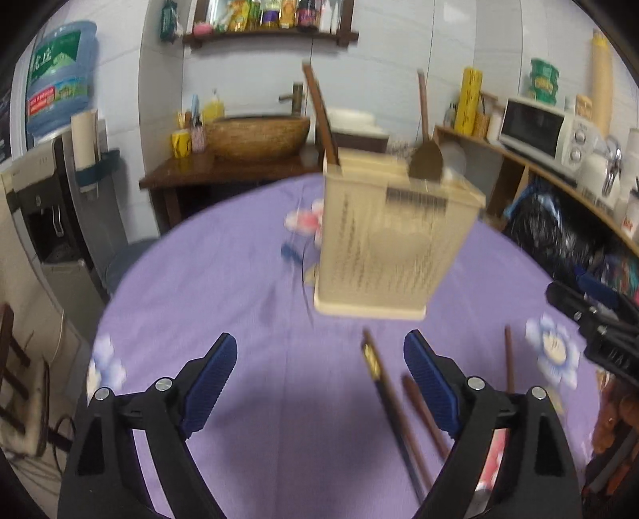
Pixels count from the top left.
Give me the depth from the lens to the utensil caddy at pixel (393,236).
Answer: 19.8 centimetres
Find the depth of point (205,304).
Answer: 25.4 centimetres
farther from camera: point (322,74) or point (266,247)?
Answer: point (322,74)
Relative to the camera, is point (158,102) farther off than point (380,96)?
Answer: no
